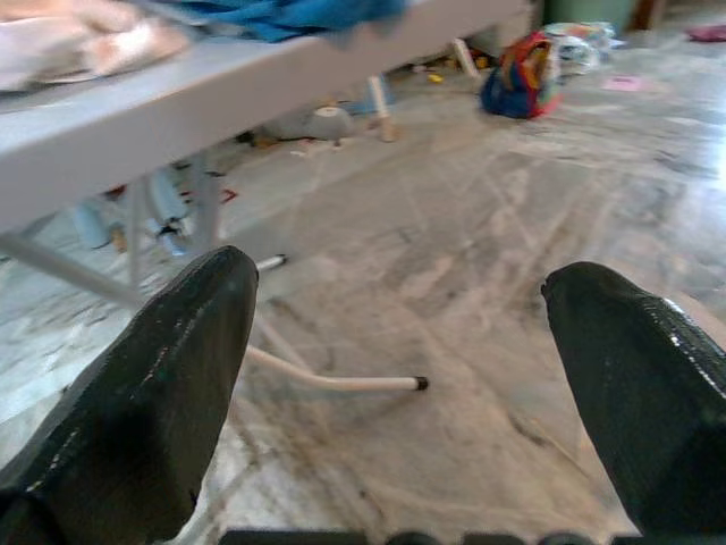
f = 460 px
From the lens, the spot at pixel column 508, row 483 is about 790 mm away.
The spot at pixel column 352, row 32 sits 337 mm from the camera.
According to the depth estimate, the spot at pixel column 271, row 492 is 833 mm from the camera.
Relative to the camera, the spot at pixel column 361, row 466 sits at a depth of 844 mm.
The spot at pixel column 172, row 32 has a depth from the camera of 349 mm.
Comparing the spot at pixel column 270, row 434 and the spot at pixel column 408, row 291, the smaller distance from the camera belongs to the spot at pixel column 270, row 434.
